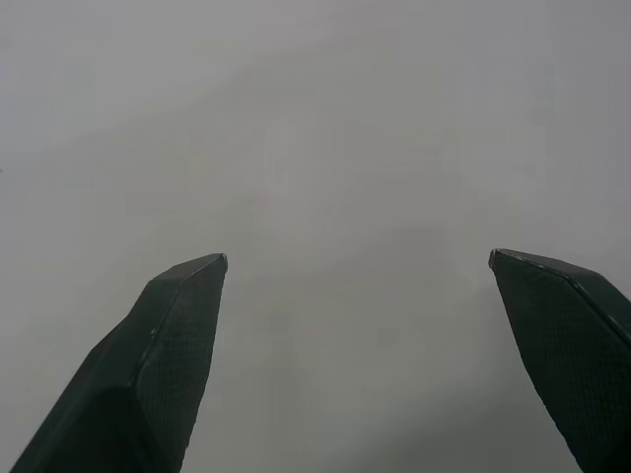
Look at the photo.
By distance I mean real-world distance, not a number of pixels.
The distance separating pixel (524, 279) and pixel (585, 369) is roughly 0.023 m.
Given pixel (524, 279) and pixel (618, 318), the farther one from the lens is pixel (524, 279).
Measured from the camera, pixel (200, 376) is 0.079 m away.
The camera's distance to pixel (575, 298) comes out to 0.068 m.
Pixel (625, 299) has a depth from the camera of 0.067 m.
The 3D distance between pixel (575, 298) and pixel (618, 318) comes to 0.007 m.
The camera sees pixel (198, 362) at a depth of 0.078 m.
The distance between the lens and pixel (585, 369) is 0.066 m.
